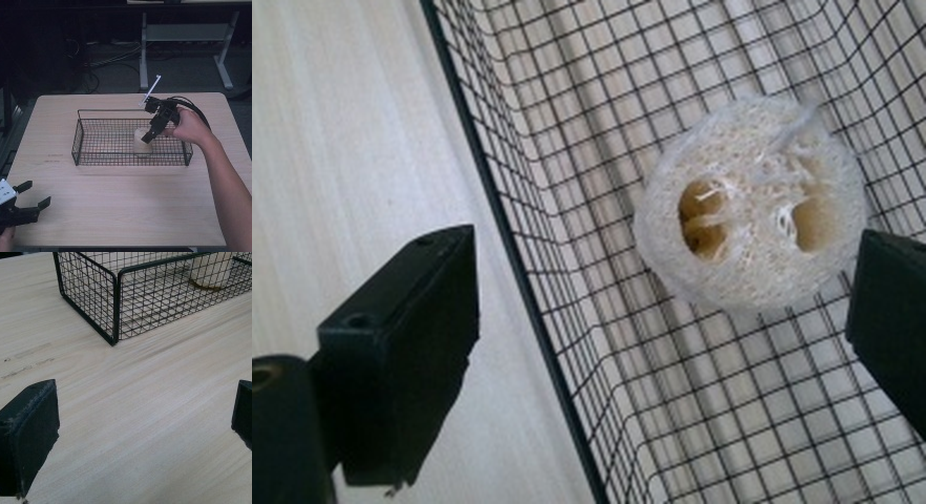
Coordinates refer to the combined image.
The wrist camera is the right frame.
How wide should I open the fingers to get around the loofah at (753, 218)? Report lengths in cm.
6.4 centimetres.
